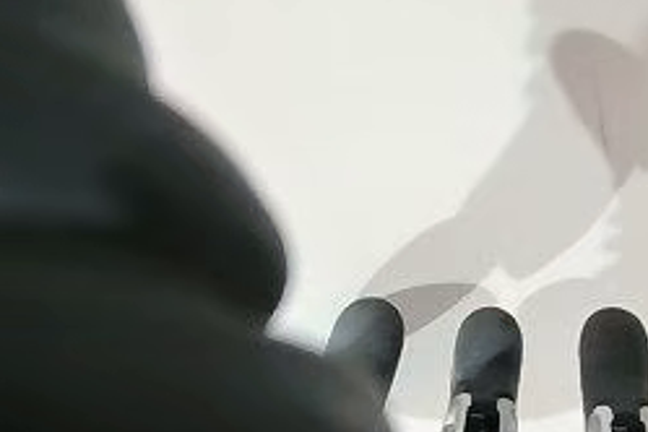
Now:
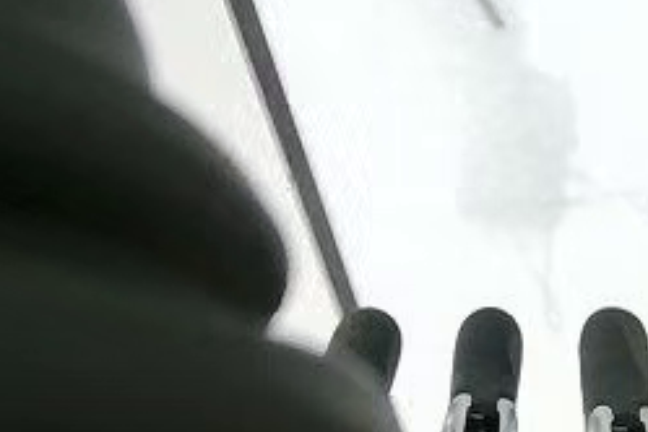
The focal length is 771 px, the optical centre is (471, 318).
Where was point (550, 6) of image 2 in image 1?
out of view
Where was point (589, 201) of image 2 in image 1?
out of view
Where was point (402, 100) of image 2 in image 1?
out of view
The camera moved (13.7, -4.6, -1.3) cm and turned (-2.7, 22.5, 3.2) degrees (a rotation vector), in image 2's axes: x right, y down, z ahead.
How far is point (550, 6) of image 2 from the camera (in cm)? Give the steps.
Same point in image 1: out of view, so can't triangulate
Depth by eye ≈ 55.2 cm
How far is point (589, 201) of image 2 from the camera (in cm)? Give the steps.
Same point in image 1: out of view, so can't triangulate
Depth by eye ≈ 60.4 cm
